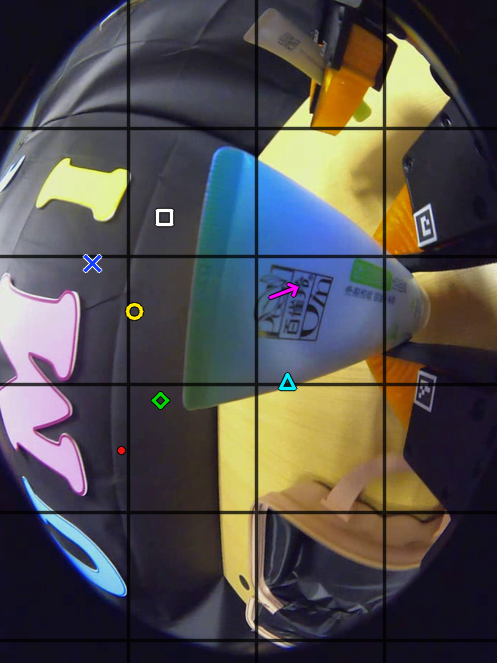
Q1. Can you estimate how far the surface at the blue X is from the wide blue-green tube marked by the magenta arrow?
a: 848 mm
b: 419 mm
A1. b

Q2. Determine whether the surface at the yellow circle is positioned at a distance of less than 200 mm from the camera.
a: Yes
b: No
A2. b

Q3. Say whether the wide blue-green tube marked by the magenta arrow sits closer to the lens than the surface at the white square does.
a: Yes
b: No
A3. a

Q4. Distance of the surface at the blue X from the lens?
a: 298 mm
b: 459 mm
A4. a

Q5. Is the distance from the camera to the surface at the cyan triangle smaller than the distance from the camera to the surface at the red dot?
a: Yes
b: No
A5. a

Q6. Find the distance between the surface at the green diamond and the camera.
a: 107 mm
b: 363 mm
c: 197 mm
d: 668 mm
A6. b

